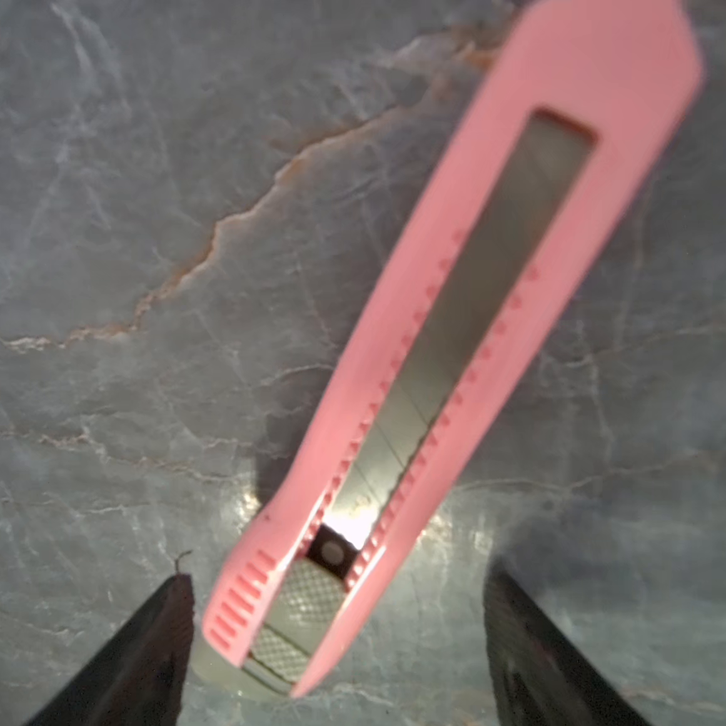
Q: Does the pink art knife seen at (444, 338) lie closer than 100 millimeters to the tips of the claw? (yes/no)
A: yes
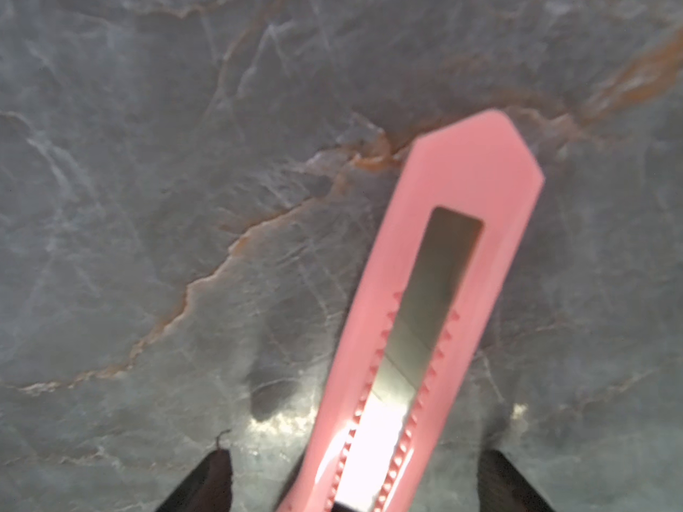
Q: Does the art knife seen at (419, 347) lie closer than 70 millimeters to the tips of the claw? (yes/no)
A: yes
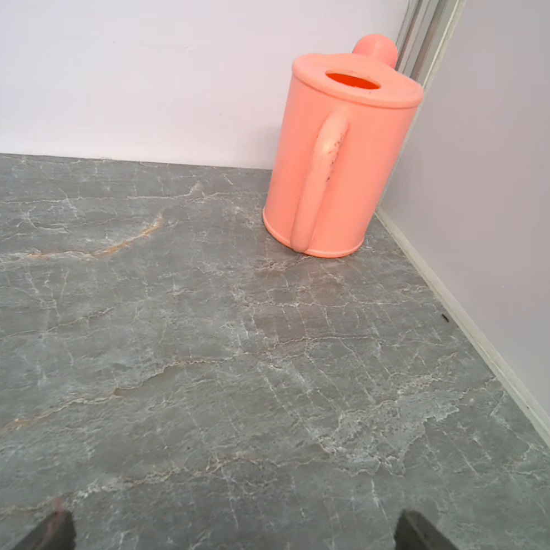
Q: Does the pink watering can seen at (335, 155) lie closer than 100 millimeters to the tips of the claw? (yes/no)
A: no
